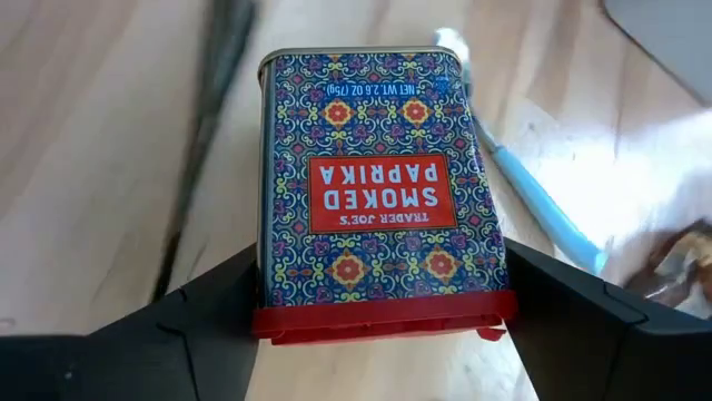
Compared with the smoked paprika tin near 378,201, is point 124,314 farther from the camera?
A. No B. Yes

B

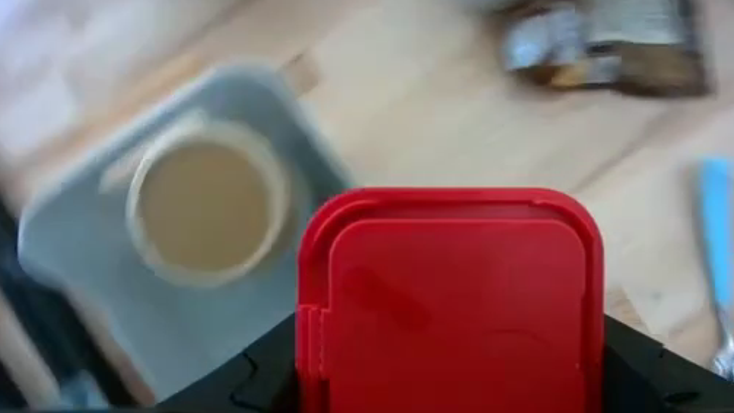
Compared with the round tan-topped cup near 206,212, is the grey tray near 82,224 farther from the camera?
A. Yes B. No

A

